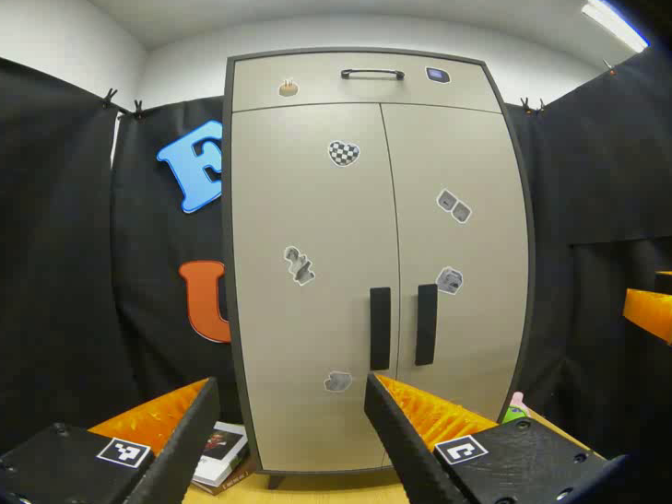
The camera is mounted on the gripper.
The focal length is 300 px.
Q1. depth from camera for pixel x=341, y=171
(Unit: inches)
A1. I'd say 16.9 inches.

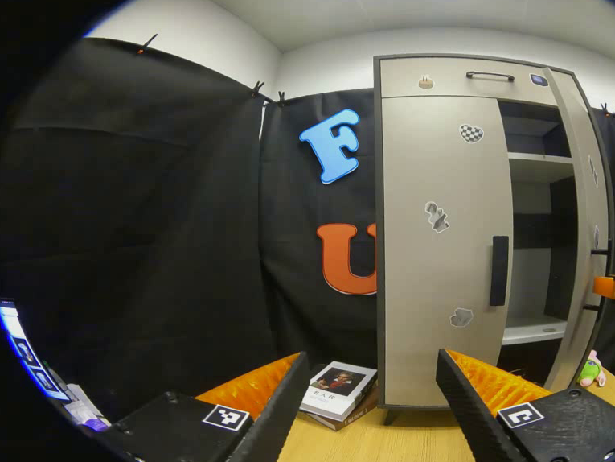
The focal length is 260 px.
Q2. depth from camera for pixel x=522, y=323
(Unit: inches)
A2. I'd say 17.7 inches.

